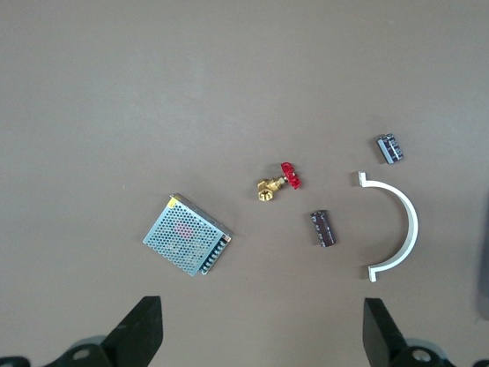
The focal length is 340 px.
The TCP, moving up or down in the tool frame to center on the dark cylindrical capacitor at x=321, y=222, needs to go 3.9 centimetres down.
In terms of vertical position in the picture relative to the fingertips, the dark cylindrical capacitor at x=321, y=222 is further up.
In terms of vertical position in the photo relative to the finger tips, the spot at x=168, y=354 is further down.
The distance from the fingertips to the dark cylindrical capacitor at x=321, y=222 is 44.8 centimetres.
